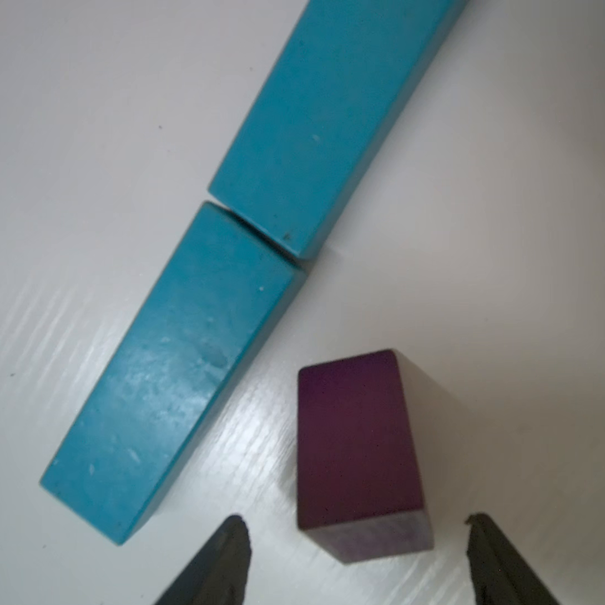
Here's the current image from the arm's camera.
[INFO] remaining gripper advance to the light-blue cube near (227,285): 3.1cm.
[INFO] sideways offset of the light-blue cube near (227,285) from fingertips: Left by 3.4cm.
[INFO] TCP line-up move for the purple block near (361,503): Right by 0.2cm, then up by 1.7cm.
[INFO] the light-blue cube near (227,285) up/down from approach axis (gripper frame): Up by 5.3cm.
